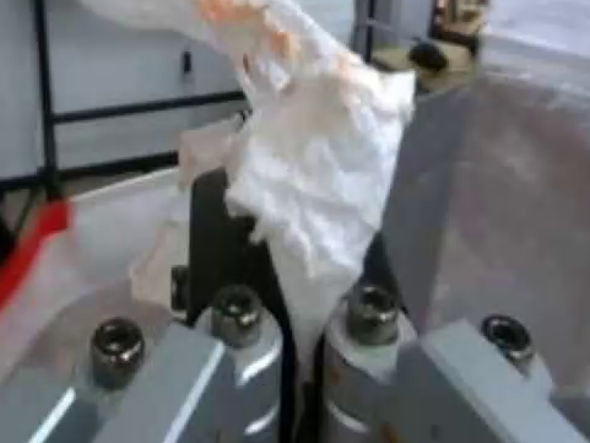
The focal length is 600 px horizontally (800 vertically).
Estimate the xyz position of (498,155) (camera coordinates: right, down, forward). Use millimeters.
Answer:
(86, -22, 269)

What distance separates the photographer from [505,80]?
261 millimetres

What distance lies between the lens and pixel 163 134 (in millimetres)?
3052

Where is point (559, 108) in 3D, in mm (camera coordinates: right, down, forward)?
(106, -35, 255)

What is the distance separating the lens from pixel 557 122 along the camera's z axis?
0.26 meters

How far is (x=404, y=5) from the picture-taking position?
3439 millimetres

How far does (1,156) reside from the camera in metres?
2.72

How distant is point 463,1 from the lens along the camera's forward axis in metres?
1.21

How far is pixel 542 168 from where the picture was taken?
0.26 meters

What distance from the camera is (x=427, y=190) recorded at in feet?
0.91

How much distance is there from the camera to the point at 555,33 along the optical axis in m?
0.25
